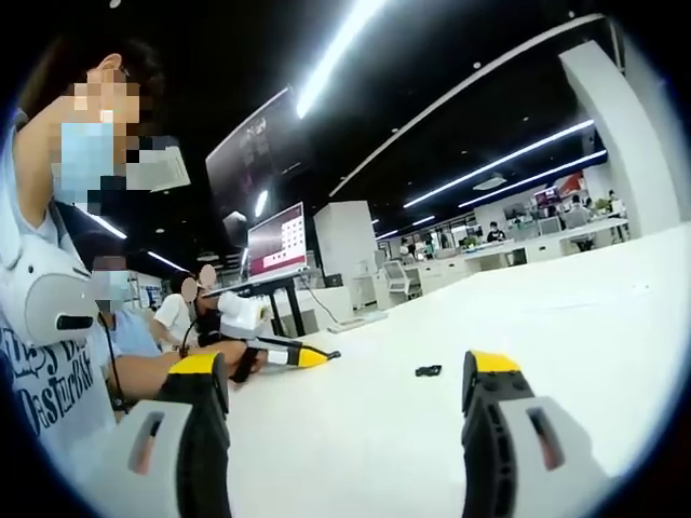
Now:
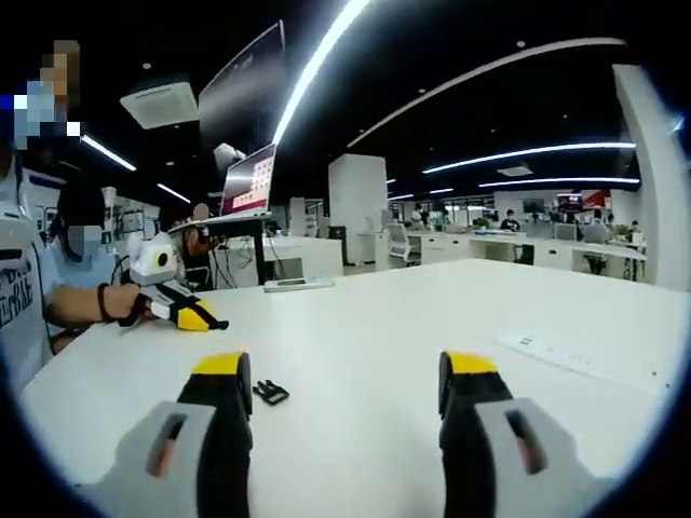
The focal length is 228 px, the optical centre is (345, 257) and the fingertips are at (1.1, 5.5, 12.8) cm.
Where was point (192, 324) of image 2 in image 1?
[312, 360]
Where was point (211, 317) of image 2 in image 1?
[323, 352]
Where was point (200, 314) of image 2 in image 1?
[315, 351]
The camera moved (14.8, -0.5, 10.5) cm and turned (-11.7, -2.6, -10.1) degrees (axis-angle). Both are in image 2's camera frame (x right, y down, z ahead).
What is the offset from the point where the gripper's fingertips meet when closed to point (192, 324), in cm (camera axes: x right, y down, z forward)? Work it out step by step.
Same point in image 1: (312, 360)
Lens distortion: too large to triangulate
Estimated depth ~ 25.9 cm
Right of the camera ~ -21.6 cm
Down from the camera ~ 9.5 cm
From the fingertips = (right, down, depth) - fingertips = (-21.6, 9.5, 25.9) - (1.1, 5.5, 12.8) = (-22.7, 4.0, 13.1) cm
Between the fingers? no
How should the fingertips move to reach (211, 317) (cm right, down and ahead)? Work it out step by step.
Same point in image 1: (323, 352)
Lens distortion: too large to triangulate
Estimated depth ~ 28.1 cm
Right of the camera ~ -19.5 cm
Down from the camera ~ 8.8 cm
From the fingertips = (right, down, depth) - fingertips = (-19.5, 8.8, 28.1) - (1.1, 5.5, 12.8) = (-20.6, 3.3, 15.3) cm
Between the fingers? no
